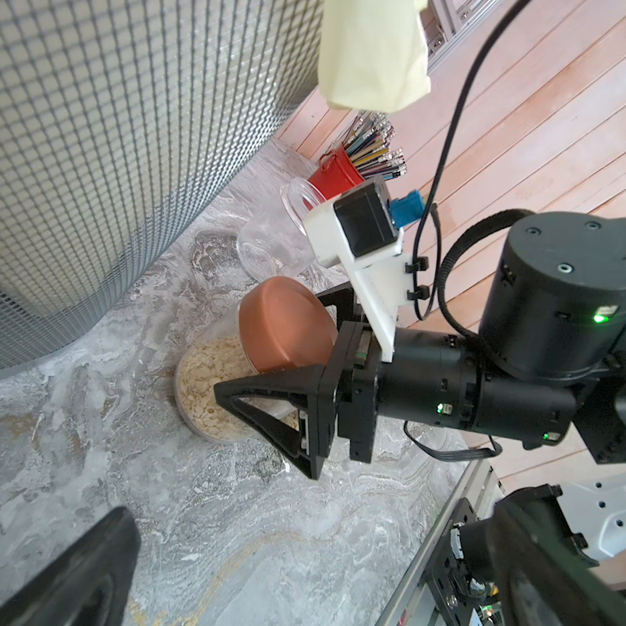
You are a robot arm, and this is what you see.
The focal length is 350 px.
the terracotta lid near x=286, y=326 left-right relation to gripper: left
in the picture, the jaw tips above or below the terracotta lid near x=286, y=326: below
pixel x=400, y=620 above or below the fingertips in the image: below
